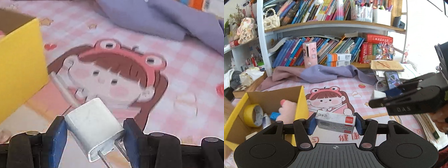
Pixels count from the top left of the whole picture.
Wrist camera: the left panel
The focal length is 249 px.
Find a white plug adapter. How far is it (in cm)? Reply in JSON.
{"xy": [96, 129], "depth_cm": 12.9}
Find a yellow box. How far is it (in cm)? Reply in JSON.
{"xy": [2, 72], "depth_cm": 30.7}
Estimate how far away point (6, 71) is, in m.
0.313
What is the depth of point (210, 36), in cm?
44.5
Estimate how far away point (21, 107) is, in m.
0.360
